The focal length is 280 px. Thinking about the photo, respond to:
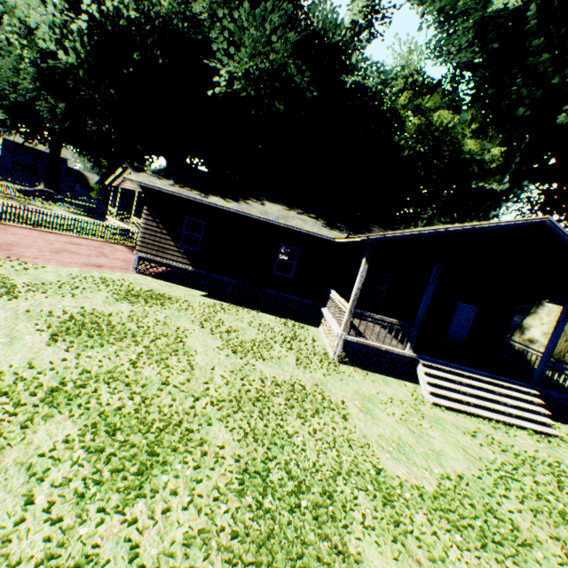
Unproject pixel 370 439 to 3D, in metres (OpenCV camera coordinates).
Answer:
(1.92, 3.45, 6.29)

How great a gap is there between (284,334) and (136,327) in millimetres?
5641

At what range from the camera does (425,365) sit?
10500mm

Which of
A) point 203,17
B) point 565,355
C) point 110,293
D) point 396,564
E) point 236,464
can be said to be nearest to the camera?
point 396,564

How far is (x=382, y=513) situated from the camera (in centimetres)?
447

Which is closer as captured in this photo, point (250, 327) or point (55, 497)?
point (55, 497)

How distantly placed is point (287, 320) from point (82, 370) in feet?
30.6

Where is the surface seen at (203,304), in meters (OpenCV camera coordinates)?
(-3.61, 0.94, 12.75)

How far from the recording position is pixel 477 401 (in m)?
9.41

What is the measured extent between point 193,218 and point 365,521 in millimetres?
13563

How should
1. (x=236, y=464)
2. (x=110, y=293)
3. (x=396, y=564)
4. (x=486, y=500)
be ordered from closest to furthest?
(x=396, y=564)
(x=236, y=464)
(x=486, y=500)
(x=110, y=293)

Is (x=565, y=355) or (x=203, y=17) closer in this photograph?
(x=203, y=17)

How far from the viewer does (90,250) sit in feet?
55.8

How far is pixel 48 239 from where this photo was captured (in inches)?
663

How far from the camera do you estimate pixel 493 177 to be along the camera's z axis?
22.2 metres

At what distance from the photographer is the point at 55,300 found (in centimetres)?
877

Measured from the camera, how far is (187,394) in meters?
6.05

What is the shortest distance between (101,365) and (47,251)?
1165cm

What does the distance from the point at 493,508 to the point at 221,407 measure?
540 centimetres

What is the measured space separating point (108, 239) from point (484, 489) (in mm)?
25175

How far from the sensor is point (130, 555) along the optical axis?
3.04 meters

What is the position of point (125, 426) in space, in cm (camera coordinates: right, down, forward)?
(-261, 235, 468)

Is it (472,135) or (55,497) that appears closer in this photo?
(55,497)
